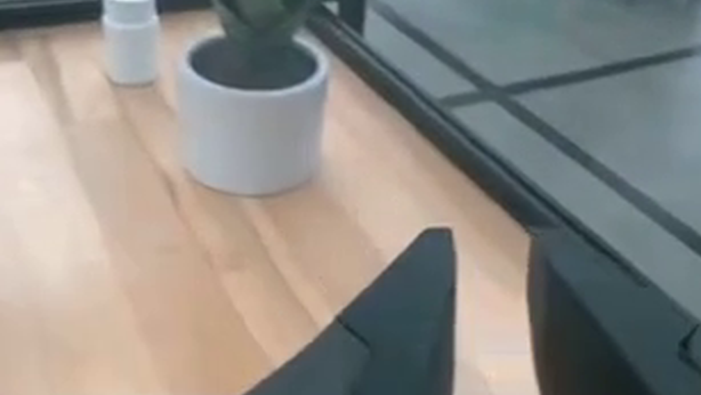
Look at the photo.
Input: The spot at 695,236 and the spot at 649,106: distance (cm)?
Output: approx. 75.5cm
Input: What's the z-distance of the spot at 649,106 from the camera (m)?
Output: approx. 2.577m
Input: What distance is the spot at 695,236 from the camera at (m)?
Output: approx. 1.976m
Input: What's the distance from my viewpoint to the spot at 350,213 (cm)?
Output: approx. 47.5cm
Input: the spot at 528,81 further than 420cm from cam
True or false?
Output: false
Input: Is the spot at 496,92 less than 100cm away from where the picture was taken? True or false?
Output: false
